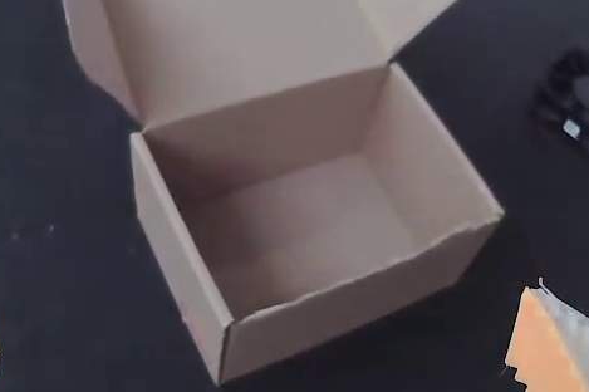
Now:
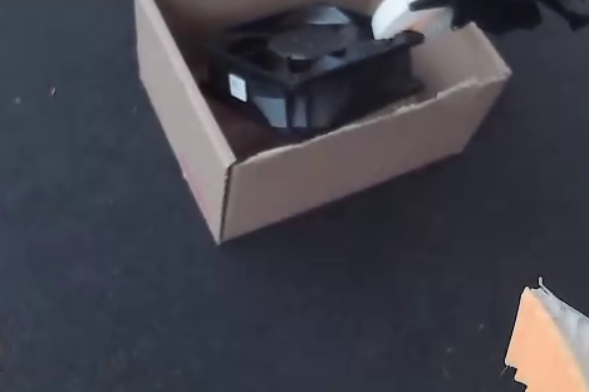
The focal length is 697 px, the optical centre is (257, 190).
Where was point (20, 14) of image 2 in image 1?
[15, 146]
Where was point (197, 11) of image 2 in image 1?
[193, 156]
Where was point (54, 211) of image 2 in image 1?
[55, 353]
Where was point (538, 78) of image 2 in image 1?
[532, 202]
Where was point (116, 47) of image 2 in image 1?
[112, 185]
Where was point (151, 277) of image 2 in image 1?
out of view
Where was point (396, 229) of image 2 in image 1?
[391, 367]
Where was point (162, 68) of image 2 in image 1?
[159, 218]
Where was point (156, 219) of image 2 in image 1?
[155, 362]
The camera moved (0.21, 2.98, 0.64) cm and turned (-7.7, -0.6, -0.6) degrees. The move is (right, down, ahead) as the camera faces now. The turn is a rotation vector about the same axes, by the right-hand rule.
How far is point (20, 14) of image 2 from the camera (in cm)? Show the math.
Same point in image 1: (15, 146)
Lens distortion: too large to triangulate
Depth ≈ 45.9 cm
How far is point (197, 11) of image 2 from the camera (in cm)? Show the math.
Same point in image 1: (193, 156)
Lens distortion: too large to triangulate
Depth ≈ 39.9 cm
